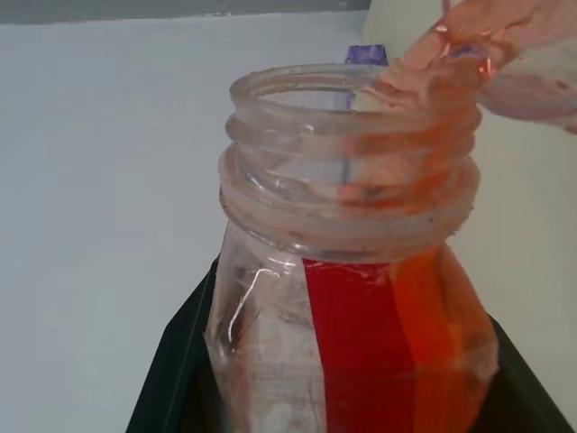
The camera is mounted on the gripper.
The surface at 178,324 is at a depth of 0.071 m.
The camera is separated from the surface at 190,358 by 0.063 m.
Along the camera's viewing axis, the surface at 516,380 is 0.066 m out.
